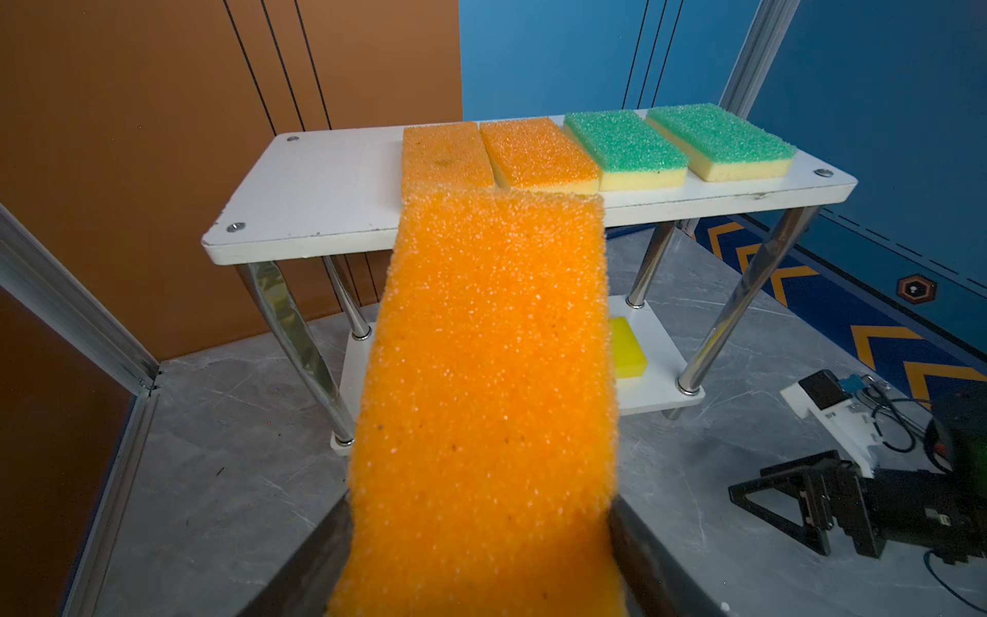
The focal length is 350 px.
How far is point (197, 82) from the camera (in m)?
0.418
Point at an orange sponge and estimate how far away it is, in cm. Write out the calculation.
Location: (443, 155)
Edge pixels: (402, 163), (485, 154)
Apparent size = √((485 − 402)² + (163 − 154)²) = 83 px
Physical size ≈ 6.5 cm
Depth = focal length × physical size / apparent size = 350 × 6.5 / 83 = 27.4 cm
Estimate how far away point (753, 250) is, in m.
0.774
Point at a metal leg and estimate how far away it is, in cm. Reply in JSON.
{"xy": [262, 275], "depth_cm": 26.1}
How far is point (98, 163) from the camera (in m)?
0.432
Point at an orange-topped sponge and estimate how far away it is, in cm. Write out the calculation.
Location: (485, 459)
Edge pixels: (362, 403), (615, 403)
Apparent size = 615 − 362 = 253 px
Physical size ≈ 6.7 cm
Depth = focal length × physical size / apparent size = 350 × 6.7 / 253 = 9.3 cm
